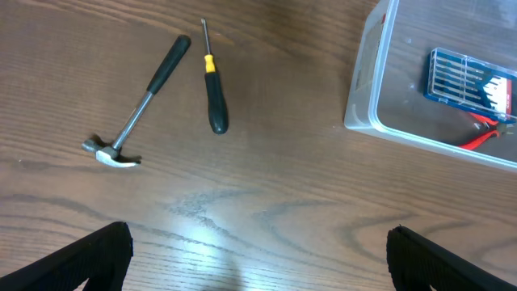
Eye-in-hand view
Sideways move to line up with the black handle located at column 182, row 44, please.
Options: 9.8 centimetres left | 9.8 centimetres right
9.8 centimetres left
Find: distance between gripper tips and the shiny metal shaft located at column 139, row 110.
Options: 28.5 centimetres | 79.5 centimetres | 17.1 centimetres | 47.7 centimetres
28.5 centimetres
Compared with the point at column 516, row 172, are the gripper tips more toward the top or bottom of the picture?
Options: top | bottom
bottom
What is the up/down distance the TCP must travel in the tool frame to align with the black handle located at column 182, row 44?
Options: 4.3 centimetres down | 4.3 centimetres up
4.3 centimetres up
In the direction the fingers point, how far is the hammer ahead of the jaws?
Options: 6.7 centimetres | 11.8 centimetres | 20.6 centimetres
20.6 centimetres
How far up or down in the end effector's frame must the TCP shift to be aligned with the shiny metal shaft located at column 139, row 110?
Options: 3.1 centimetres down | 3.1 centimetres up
3.1 centimetres down
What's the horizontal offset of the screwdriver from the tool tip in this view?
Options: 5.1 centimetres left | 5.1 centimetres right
5.1 centimetres left
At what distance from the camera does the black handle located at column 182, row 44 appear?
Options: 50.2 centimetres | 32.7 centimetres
32.7 centimetres
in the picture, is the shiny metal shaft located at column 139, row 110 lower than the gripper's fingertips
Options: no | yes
no
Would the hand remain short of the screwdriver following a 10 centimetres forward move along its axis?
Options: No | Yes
Yes
